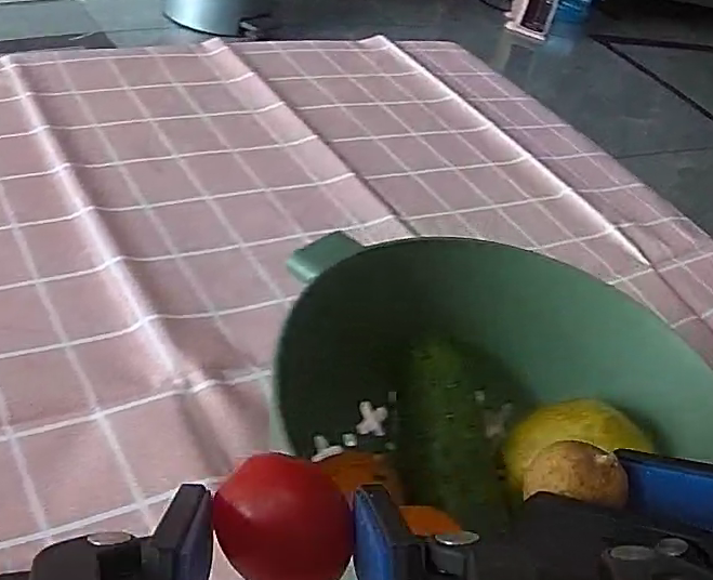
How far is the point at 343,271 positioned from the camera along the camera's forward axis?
0.311m

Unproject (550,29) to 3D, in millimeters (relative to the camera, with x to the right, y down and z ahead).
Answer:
(572, -756, 2228)

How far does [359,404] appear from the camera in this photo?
0.353 m

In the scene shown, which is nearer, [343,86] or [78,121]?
[78,121]

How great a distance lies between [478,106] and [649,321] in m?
0.379

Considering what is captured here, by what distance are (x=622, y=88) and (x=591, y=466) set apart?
2158 millimetres

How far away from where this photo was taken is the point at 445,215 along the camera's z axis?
51.9 cm

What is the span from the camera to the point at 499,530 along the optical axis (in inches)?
11.13

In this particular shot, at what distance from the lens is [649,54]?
251.7 cm

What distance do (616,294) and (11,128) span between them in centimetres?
37.0

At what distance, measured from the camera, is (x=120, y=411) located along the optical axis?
325 millimetres

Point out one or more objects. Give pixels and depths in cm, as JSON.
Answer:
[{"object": "green bowl", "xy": [611, 304], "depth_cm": 35.0}, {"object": "red tomato", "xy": [282, 537], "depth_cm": 13.8}]

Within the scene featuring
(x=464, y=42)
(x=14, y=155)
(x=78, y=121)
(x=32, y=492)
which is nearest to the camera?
(x=32, y=492)

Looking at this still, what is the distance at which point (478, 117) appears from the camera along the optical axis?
65.0 centimetres

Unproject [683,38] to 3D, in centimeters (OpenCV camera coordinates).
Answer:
(129.7, -98.8, 289.3)

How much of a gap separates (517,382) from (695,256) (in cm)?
28.1

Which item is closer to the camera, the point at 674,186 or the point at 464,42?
the point at 674,186

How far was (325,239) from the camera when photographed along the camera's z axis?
1.036ft
